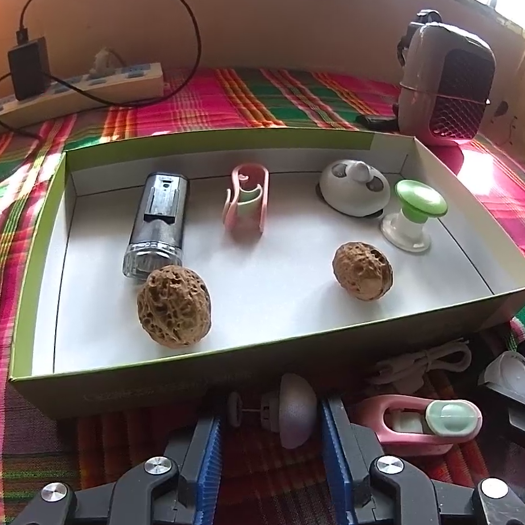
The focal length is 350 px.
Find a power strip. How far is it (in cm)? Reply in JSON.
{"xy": [61, 98], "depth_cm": 26.6}
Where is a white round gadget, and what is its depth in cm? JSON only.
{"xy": [354, 187], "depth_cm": 19.9}
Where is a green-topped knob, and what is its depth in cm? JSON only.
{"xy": [413, 213], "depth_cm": 18.0}
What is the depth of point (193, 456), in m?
0.08
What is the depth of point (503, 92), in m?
0.51
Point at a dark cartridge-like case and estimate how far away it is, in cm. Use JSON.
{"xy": [156, 224], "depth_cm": 14.9}
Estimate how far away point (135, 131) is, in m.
0.25
